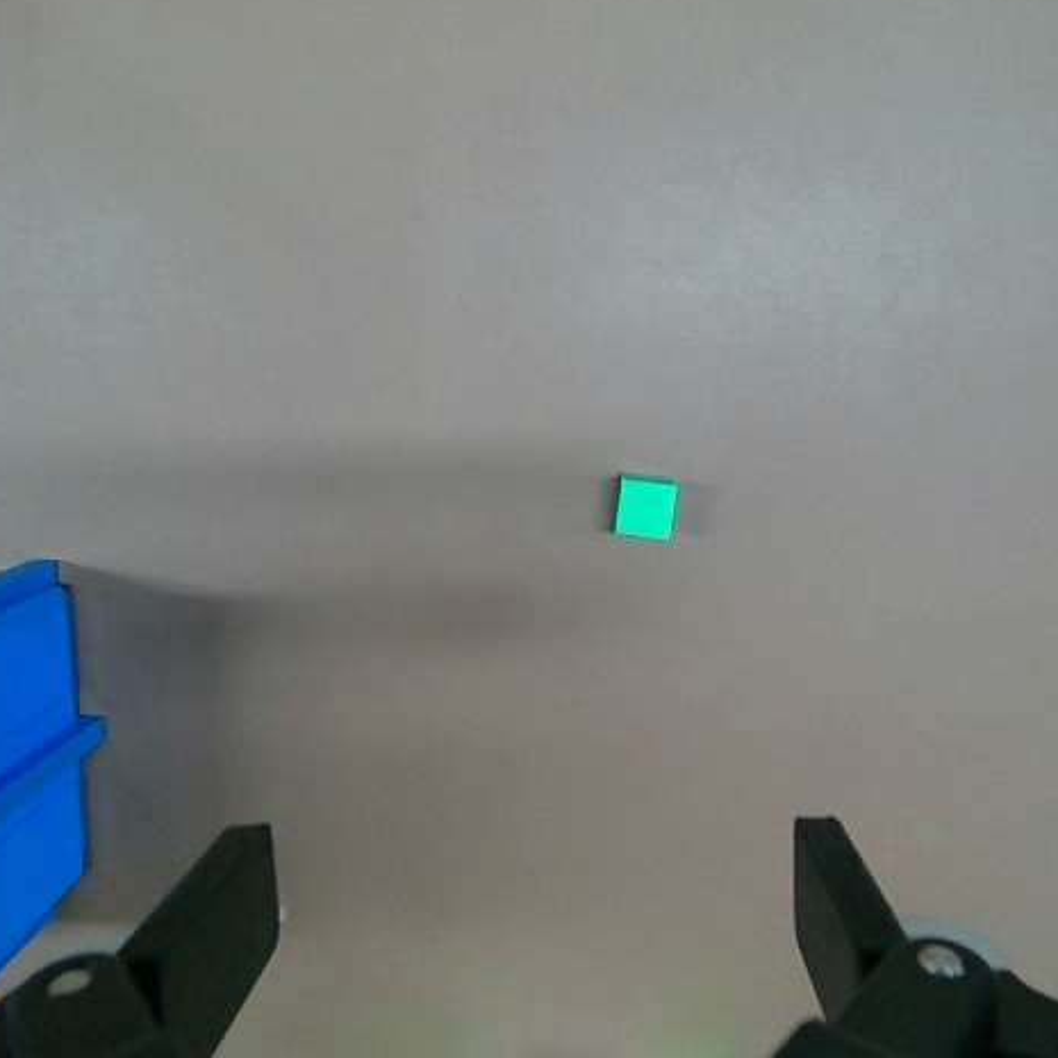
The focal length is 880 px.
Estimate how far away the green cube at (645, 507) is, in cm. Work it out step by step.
True size ≈ 3.8 cm
Edge pixels: (642, 538), (649, 479)
Size in pixels = sqrt((649 - 642)^2 + (538 - 479)^2) = 59 px
Depth = focal length * true size / size in pixels = 880 * 3.8 / 59 = 56.7 cm
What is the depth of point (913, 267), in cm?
55.1
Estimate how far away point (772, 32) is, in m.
0.53
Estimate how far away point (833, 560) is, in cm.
59.2
